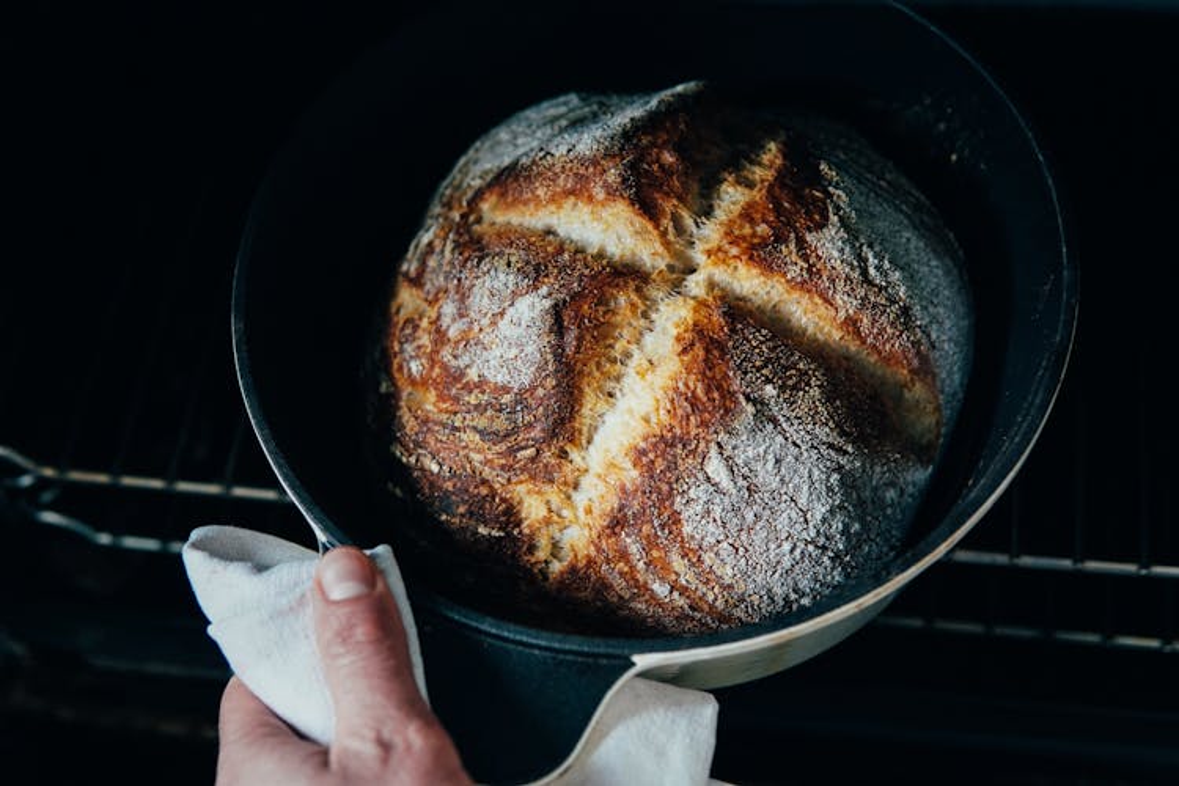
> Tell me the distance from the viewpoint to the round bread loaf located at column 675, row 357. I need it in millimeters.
583mm or so.
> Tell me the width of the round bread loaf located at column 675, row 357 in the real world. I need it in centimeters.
20.5cm or so.
